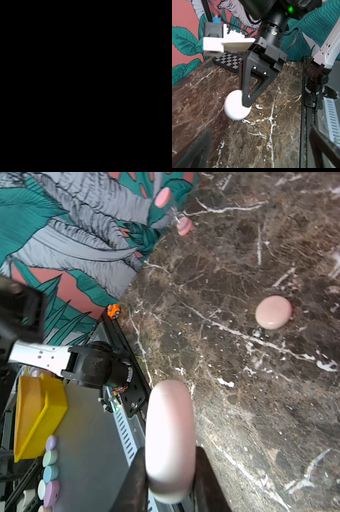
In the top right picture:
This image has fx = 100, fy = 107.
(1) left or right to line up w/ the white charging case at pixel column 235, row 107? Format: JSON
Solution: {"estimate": "left"}
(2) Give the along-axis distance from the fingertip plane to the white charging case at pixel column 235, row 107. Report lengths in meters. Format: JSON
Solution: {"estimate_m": 0.067}
